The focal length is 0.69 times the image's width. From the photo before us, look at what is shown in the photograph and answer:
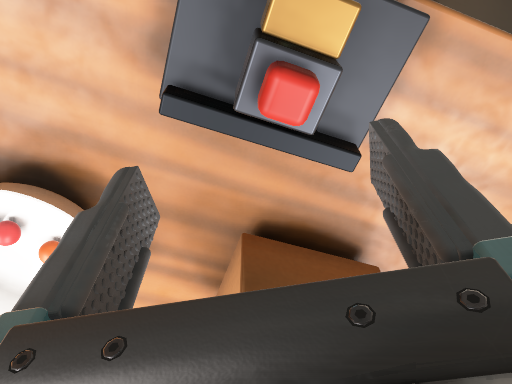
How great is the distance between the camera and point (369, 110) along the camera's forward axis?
0.938 feet

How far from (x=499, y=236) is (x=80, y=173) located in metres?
0.355

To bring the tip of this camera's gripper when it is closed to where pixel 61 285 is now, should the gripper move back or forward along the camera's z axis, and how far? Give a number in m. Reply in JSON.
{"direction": "back", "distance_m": 0.057}

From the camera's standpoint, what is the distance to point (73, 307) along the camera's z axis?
0.298 ft

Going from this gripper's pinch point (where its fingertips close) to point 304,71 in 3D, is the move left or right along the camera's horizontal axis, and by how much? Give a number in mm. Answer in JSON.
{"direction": "right", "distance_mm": 30}

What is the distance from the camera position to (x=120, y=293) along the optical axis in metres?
0.119

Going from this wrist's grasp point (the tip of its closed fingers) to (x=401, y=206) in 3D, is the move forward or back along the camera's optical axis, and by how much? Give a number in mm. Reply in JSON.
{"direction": "back", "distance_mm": 39}

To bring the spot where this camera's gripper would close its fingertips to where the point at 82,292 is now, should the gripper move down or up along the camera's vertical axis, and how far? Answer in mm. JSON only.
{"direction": "down", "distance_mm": 35}

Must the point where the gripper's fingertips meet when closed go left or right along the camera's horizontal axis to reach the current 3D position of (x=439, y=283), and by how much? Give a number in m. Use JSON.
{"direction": "right", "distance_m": 0.031}

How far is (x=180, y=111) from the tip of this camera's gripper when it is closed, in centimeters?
13.2

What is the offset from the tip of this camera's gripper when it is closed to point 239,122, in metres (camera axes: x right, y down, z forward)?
(-0.012, -0.043, 0.114)

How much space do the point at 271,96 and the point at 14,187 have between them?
247 mm

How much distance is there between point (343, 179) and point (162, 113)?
18.9cm

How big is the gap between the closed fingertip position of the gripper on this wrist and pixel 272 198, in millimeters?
218

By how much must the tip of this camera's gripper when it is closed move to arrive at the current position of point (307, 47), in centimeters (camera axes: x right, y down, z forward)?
(3.3, -8.5, 7.8)

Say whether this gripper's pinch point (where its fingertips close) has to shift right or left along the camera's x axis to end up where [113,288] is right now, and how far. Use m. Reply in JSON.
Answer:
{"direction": "left", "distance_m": 0.046}

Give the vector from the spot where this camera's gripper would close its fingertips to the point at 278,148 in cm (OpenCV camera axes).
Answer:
(1.7, -2.6, 12.6)

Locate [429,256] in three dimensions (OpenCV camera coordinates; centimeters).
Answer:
(4.7, 1.8, 9.8)

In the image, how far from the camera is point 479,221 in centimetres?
8.4

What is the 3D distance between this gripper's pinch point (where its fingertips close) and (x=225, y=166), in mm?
199
